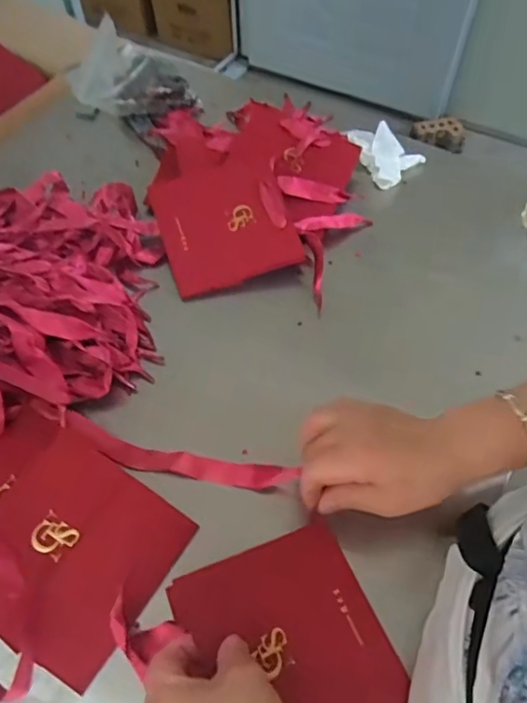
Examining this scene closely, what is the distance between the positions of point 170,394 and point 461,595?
0.639 metres

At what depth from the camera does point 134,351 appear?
51.7 cm

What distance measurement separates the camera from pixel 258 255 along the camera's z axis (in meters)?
0.564

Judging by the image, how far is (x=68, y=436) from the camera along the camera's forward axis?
0.451 metres

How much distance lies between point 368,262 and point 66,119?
549 mm

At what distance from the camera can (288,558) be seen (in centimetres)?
40.5

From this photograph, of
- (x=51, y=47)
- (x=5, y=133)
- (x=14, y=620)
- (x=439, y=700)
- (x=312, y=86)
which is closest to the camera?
(x=439, y=700)

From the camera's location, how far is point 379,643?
39.4cm

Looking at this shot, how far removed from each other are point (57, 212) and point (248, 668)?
0.483m

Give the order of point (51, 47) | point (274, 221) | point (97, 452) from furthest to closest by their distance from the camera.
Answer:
point (51, 47) > point (274, 221) > point (97, 452)

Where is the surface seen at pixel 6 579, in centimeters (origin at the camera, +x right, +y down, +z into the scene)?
(-18.4, 16.3, 37.9)

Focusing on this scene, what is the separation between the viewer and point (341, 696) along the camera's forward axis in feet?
1.203

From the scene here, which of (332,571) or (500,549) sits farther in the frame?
(332,571)

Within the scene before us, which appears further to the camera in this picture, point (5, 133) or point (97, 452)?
point (5, 133)

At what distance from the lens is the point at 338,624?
1.291 ft

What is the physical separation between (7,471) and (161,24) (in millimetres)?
2195

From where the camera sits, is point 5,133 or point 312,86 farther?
point 312,86

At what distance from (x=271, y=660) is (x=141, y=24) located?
7.934 ft

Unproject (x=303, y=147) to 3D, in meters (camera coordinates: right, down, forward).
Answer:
(0.048, -0.246, 0.639)

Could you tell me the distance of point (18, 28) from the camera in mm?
1016

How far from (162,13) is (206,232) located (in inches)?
76.35

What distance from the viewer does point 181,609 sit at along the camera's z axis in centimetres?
37.8

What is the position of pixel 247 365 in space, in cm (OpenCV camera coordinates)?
(-2.9, 2.5, 92.8)
